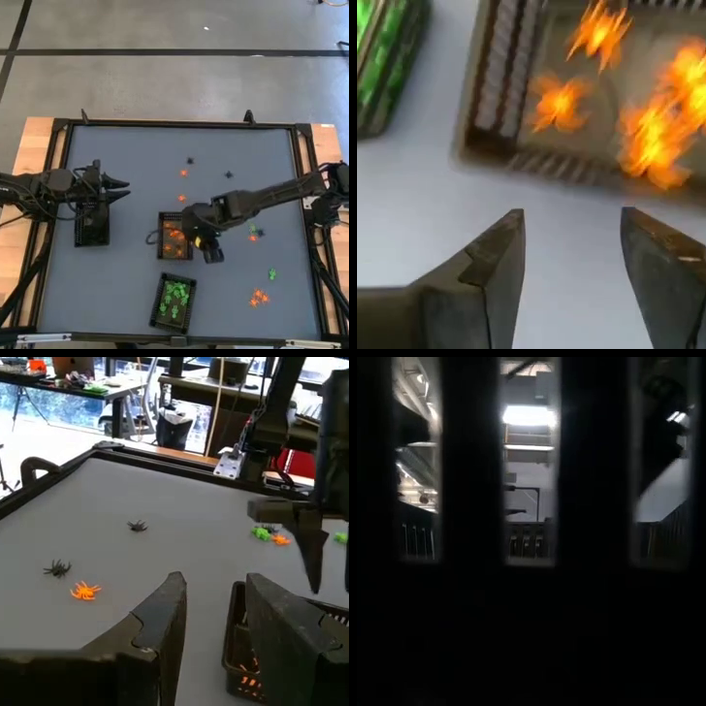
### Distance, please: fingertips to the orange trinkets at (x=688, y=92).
3.9in

